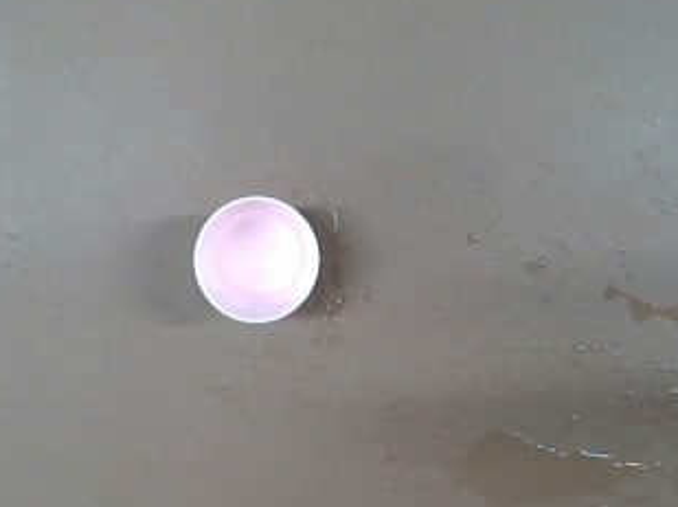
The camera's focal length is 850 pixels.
How far from the camera would you say the spot at (670, 479) is (centimeters)?

62.5 cm

What distance separates the spot at (187, 444) from the camera (centimeters)?

60.4 cm

Tell me if the spot at (575, 73) is nearer to the camera than 35 cm.

nope

Would the spot at (314, 494) be more than 83 cm from the camera in this shot?

nope

